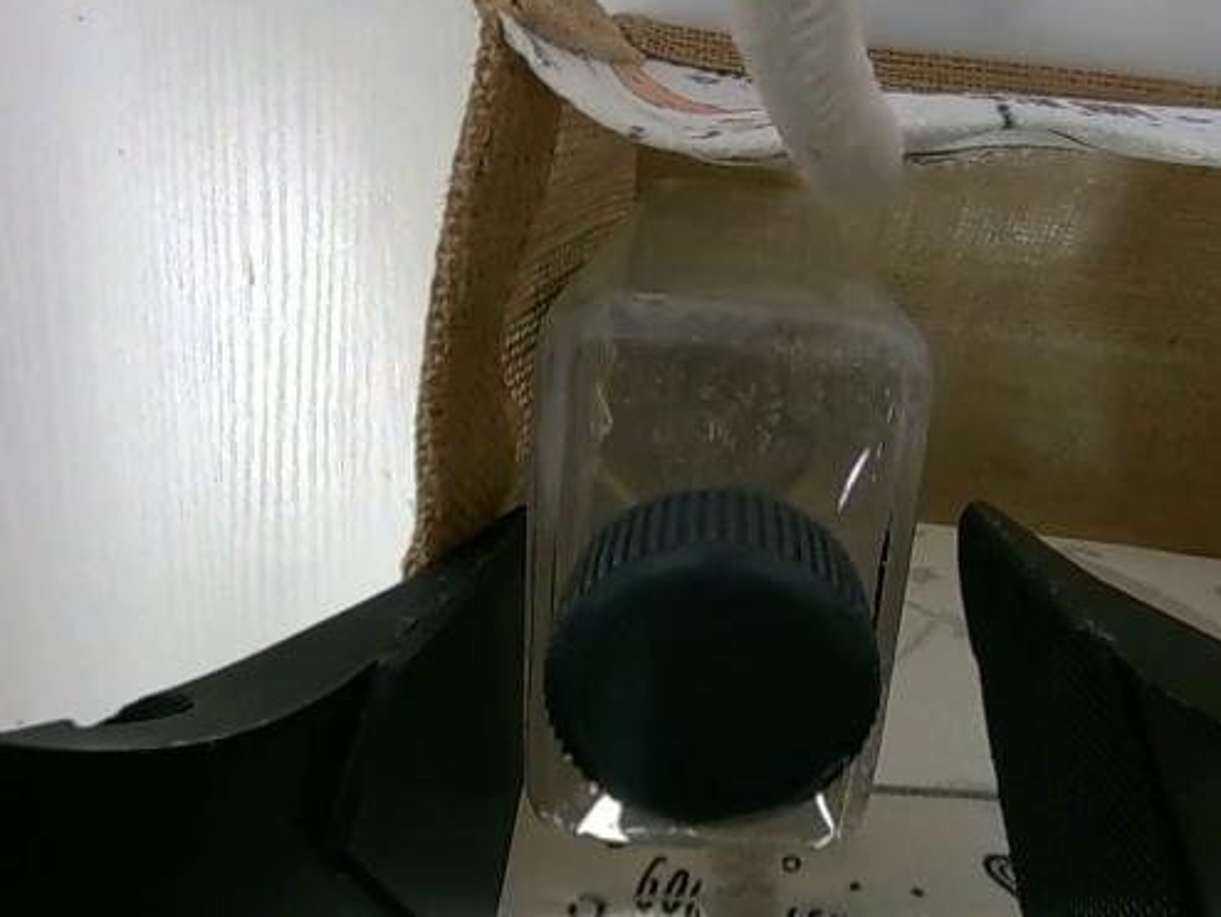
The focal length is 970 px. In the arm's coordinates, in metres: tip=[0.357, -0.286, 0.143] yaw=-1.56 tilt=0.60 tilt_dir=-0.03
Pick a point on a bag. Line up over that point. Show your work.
Bag: at (1217, 317)
Spot straight below the gripper: (750, 528)
Gap right in the picture: about 0.129 m
Gap up in the picture: about 0.011 m
Picture right, in the arm's axes = (cos(yaw), sin(yaw)) = (cos(-1.56), sin(-1.56)) = (0.011, -1.000)
Picture up, in the arm's axes = (-sin(yaw), cos(yaw)) = (1.000, 0.011)
Move = gap right * picture right + gap up * picture up = 0.129 * (0.011, -1.000) + 0.011 * (1.000, 0.011) = (0.012, -0.129) m
Target = tip + move = (0.357, -0.286) + (0.012, -0.129) = (0.369, -0.415) m
Distance to move = sqrt(0.012^2 + (-0.129)^2) = 0.130 m
Lined up to begin with (within 0.02 m)? 0.130 >= 0.02, so no
